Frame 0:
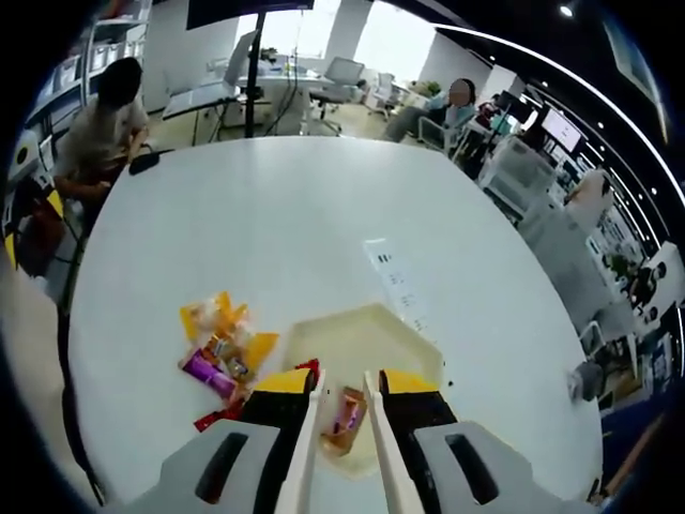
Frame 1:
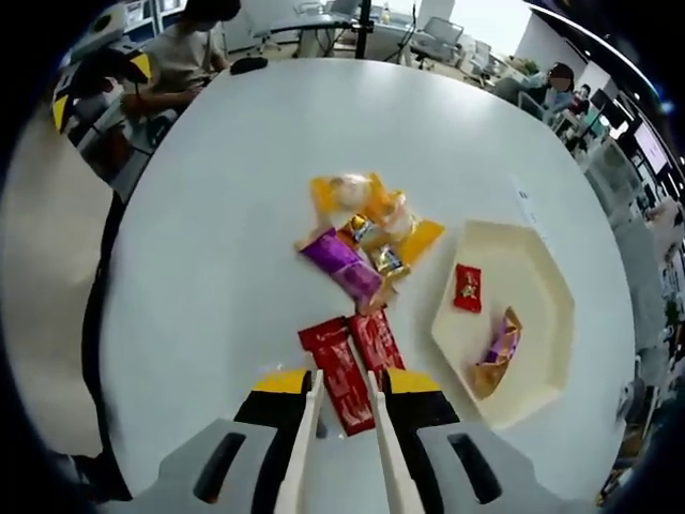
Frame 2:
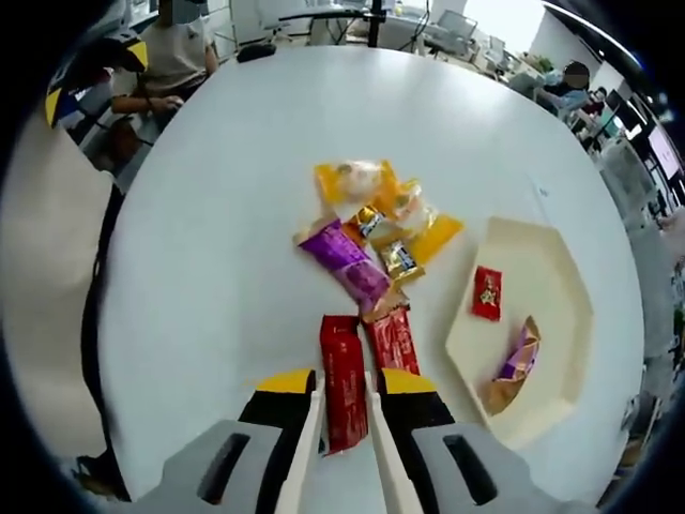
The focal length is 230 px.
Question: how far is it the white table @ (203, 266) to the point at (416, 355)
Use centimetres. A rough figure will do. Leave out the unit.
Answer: 18

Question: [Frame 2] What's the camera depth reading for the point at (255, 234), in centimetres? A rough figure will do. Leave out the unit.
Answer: 18

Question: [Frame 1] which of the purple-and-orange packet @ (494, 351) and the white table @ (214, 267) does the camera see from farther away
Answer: white table

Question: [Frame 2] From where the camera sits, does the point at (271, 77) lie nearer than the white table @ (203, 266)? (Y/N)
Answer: N.

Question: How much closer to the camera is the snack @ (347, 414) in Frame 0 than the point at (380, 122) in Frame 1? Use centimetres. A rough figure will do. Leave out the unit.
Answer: 9

